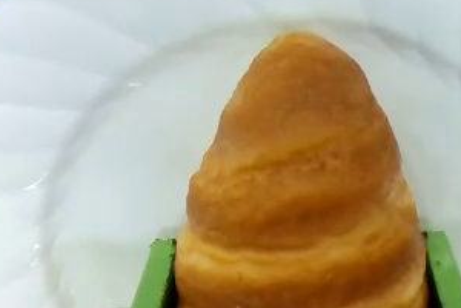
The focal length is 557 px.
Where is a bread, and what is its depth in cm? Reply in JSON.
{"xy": [303, 256], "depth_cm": 11.6}
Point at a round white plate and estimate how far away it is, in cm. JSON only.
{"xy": [91, 71], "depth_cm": 13.0}
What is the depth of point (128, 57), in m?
0.130
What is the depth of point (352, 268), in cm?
11.5
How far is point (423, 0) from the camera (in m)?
0.125
